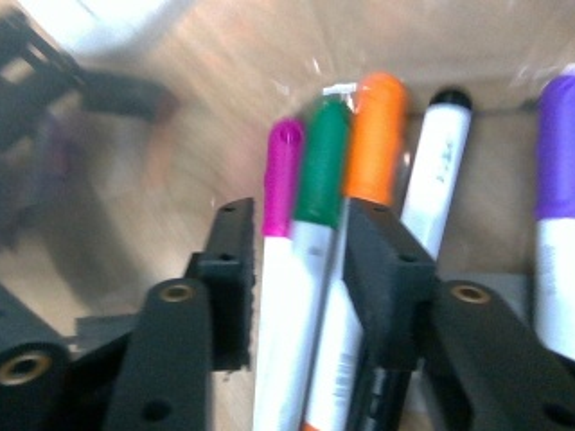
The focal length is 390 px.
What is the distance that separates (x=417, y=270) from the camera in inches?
2.97

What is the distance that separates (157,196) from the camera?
0.616ft

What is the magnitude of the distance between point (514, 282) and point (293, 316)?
7.8 cm

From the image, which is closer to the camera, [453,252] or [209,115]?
[453,252]

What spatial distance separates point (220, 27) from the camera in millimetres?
187

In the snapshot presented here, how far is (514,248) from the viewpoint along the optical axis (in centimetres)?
14.5

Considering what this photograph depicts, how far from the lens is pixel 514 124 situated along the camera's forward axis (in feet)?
0.490

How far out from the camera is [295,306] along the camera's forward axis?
0.467 ft

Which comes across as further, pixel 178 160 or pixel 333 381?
pixel 178 160

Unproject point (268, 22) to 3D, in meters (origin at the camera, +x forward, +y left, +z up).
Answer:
(0.180, 0.009, 0.089)

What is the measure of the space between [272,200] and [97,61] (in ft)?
0.444

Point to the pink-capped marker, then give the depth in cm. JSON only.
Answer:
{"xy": [284, 171], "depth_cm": 15.0}

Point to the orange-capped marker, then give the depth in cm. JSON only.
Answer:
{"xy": [376, 133], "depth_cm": 14.5}

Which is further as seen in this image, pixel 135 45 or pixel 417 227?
pixel 135 45

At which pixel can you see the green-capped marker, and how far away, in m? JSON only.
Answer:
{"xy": [322, 171], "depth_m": 0.145}

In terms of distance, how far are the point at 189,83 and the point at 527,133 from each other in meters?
0.146

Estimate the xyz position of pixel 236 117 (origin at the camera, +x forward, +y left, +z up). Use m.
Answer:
(0.180, 0.024, 0.045)

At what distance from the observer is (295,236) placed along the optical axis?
0.146 meters

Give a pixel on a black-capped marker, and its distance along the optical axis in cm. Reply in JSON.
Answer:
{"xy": [442, 151], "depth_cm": 14.1}

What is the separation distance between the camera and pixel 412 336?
7.9 cm

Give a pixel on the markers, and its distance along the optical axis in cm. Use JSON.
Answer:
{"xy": [313, 270], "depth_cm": 14.4}

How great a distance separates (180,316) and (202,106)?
14.0 centimetres

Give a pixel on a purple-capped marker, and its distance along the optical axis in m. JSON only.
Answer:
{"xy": [568, 162], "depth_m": 0.125}
